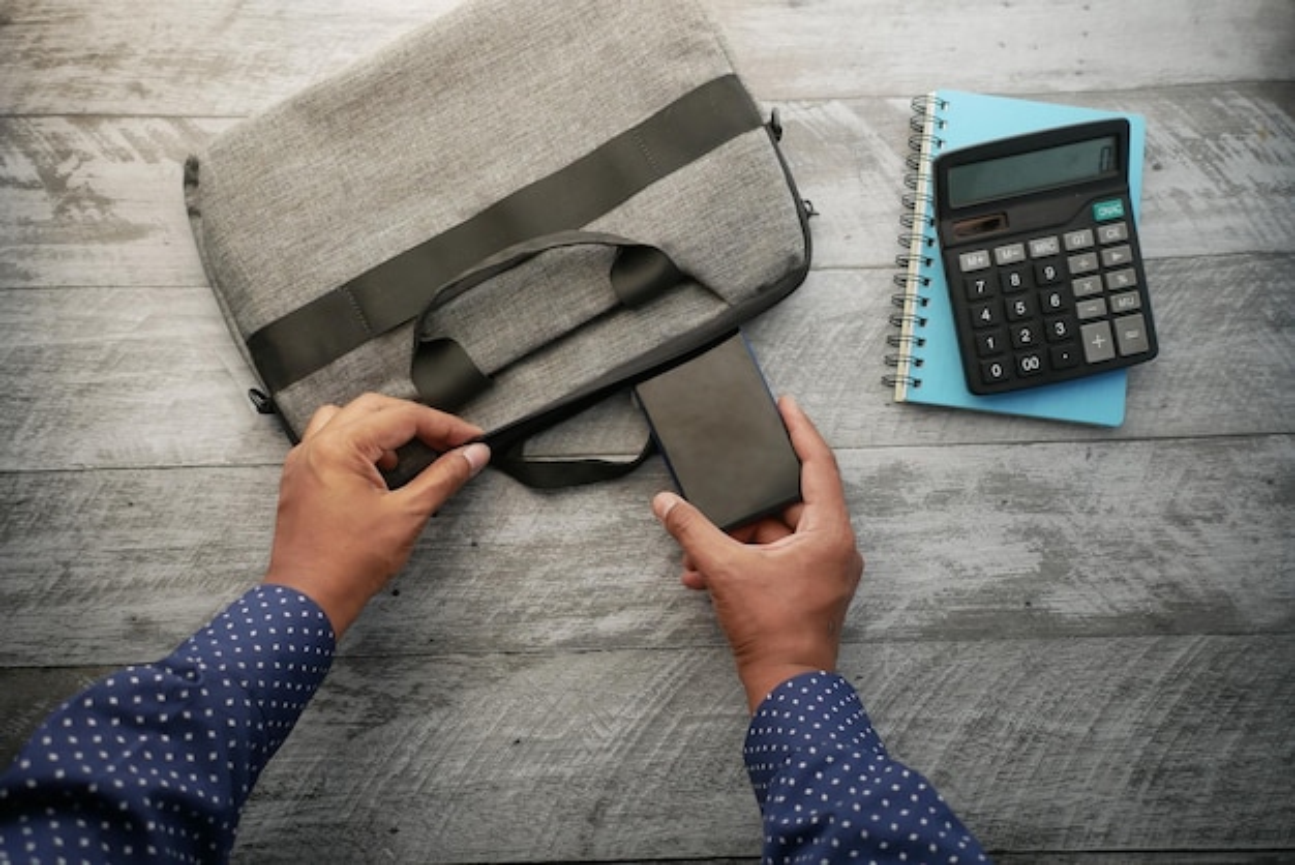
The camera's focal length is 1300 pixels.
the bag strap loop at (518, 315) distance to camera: 81cm
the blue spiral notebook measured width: 16cm
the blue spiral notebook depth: 85cm
